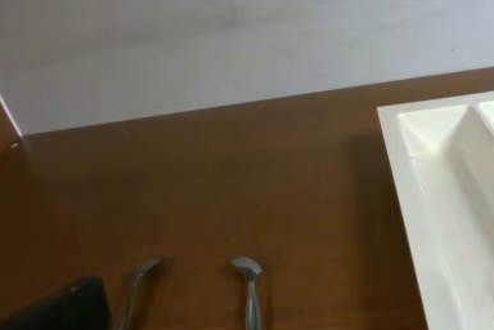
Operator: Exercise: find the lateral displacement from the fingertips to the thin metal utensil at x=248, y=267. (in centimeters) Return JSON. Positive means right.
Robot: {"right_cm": -4.7}
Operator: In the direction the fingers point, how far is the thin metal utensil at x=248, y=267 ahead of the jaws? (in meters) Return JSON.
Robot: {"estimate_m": 0.185}
